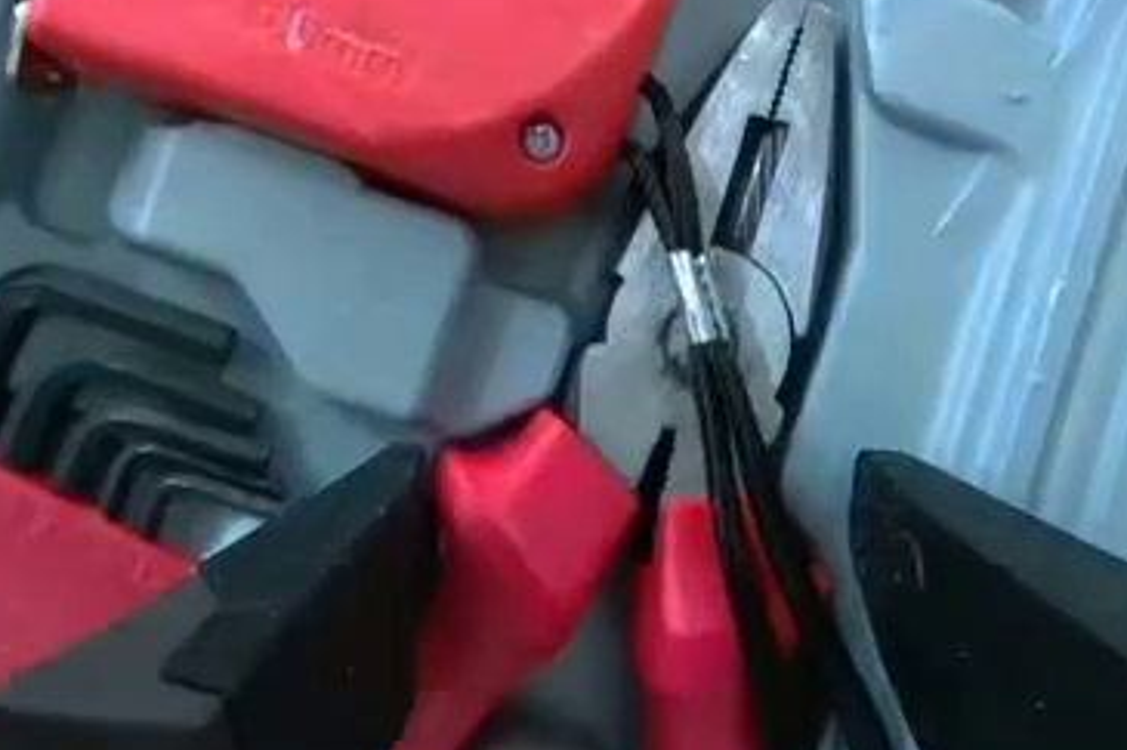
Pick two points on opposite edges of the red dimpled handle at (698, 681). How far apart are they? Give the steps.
Physical span ≈ 1.0 cm
Opposite edges: (641, 682), (745, 681)
Span in the image = √((745 - 641)² + (682 - 681)²) = 104 px
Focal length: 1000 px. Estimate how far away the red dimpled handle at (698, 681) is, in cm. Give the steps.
Distance = focal length · physical span / span in the image = 1000 · 1.0 / 104 = 9.6 cm
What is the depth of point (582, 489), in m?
0.094
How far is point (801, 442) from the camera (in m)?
0.099
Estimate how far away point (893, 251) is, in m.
0.100
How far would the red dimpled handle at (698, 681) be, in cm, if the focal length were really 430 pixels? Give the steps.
Distance = focal length · physical span / span in the image = 430 · 1.0 / 104 = 4.1 cm
